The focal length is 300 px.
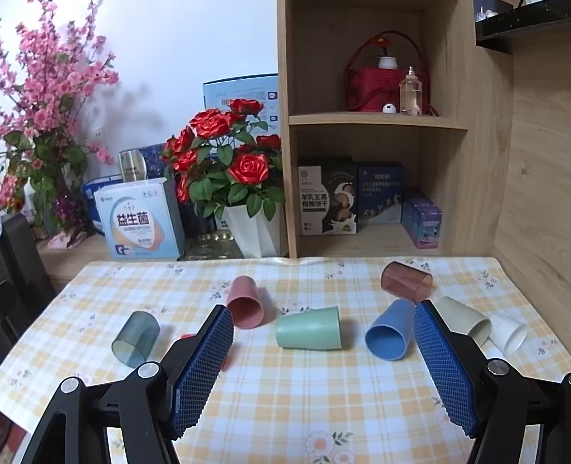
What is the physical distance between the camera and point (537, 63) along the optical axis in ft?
1.24

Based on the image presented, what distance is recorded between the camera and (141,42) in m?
0.86

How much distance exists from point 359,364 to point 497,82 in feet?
2.20

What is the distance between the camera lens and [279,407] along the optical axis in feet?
1.23

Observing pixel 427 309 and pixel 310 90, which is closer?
pixel 427 309

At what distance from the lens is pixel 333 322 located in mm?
445

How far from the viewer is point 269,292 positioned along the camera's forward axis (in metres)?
0.64

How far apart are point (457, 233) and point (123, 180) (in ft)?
3.37

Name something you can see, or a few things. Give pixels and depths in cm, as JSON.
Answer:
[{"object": "green cup", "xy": [309, 328], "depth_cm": 45.4}]

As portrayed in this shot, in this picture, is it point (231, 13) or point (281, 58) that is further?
point (231, 13)

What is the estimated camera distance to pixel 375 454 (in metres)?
0.29

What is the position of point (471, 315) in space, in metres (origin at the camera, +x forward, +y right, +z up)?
(0.408, 0.301, -0.139)

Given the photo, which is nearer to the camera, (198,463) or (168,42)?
(198,463)

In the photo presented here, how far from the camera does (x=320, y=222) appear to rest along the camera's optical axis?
35.93 inches

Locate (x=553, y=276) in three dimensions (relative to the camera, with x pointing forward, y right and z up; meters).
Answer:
(0.414, 0.531, -0.090)

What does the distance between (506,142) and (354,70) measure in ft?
1.51

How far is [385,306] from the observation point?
1.836 feet

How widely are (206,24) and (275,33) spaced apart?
0.25 metres
